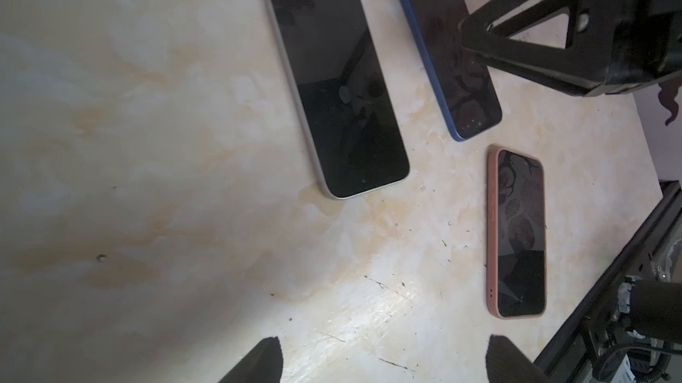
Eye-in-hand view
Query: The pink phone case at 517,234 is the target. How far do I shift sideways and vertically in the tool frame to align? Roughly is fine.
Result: right 13 cm; down 6 cm
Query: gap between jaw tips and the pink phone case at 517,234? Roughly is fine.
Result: ~22 cm
